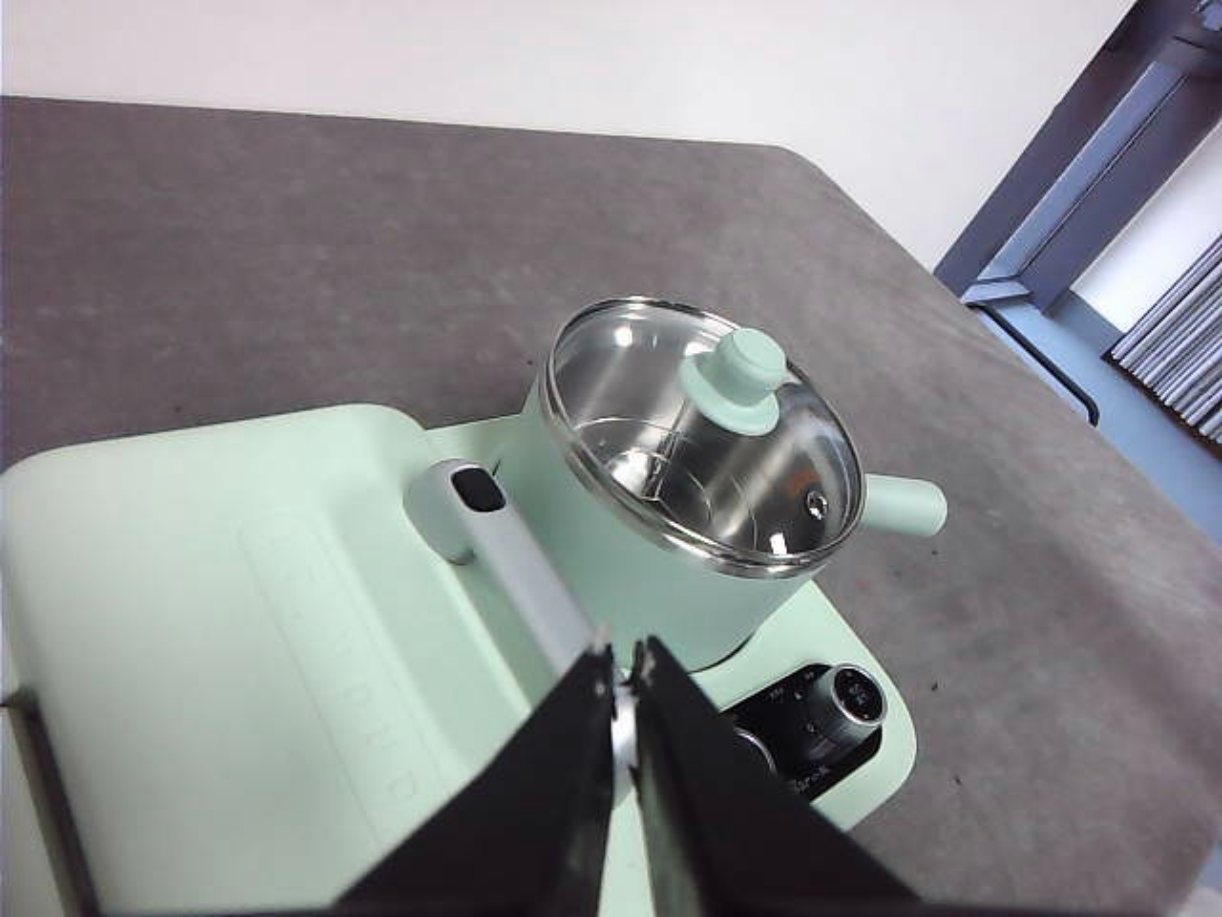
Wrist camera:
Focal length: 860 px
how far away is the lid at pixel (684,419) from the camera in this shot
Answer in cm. around 38.2cm
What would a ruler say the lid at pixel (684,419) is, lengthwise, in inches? around 5.9in
